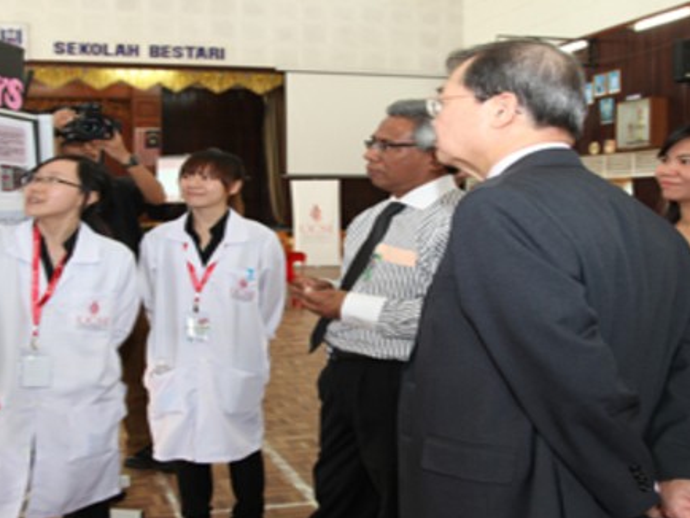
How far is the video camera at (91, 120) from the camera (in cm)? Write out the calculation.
Opposite edges: (55, 130), (119, 123)
True size ≈ 30.3 cm
Apparent size = √((119 − 55)² + (130 − 123)²) = 64 px
Focal length ≈ 820 px
Depth = focal length × true size / apparent size = 820 × 30.3 / 64 = 388.2 cm
